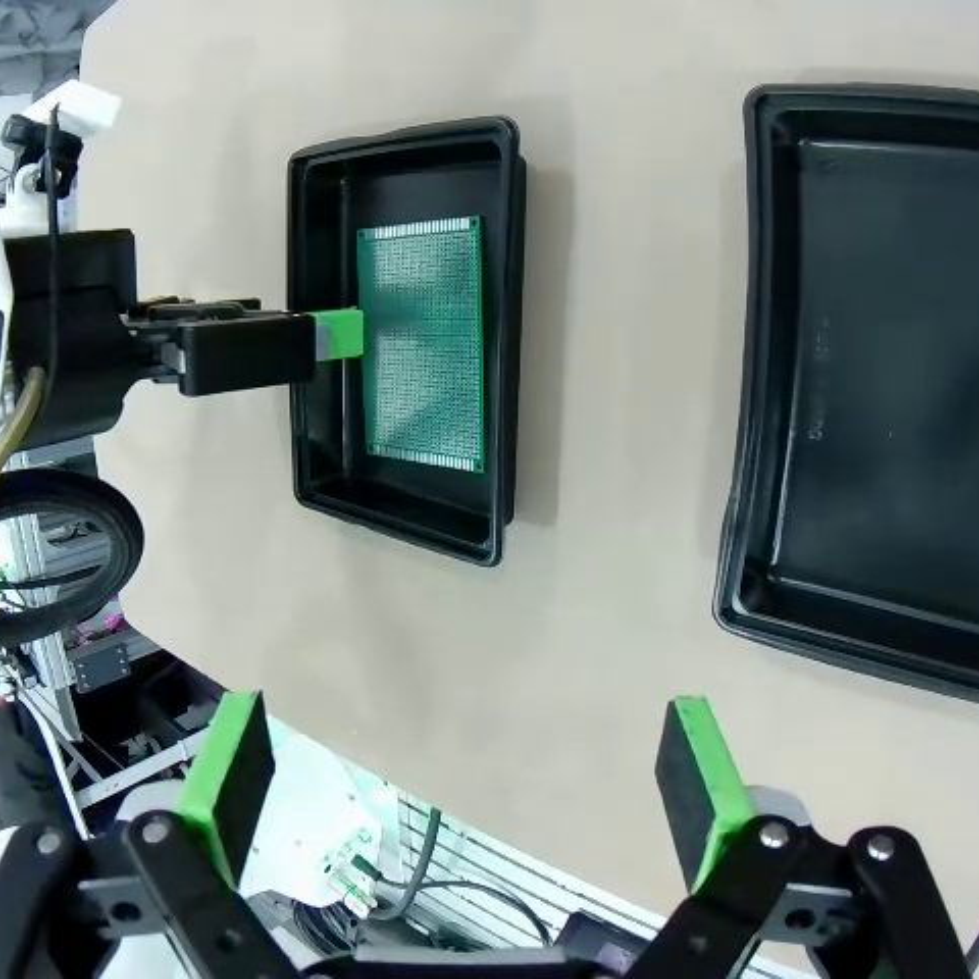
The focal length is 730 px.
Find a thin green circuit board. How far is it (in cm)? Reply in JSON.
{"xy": [421, 270], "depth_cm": 34.1}
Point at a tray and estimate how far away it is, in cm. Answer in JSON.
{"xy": [914, 525], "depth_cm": 22.4}
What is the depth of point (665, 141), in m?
0.249
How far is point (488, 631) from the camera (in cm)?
36.9
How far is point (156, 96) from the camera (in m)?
0.458
